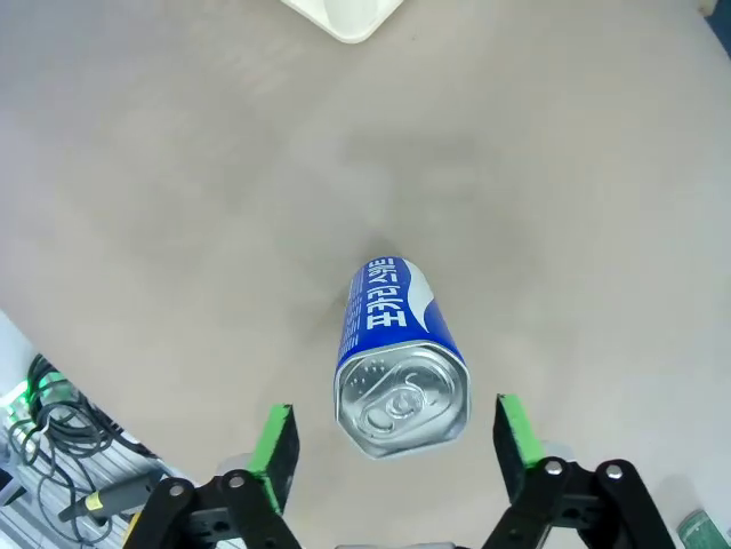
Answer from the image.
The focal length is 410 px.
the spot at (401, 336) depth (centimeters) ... 14.5
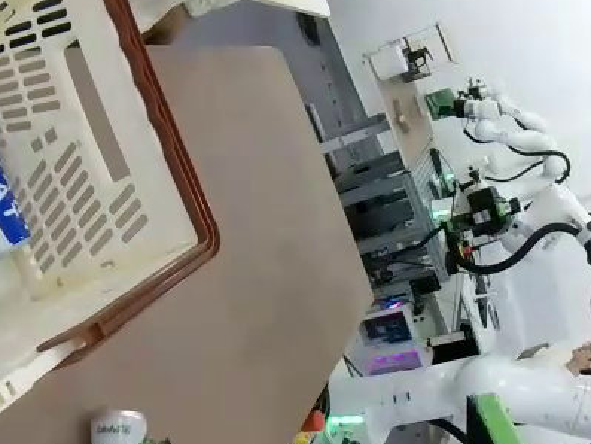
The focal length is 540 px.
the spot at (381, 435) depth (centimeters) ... 106.3
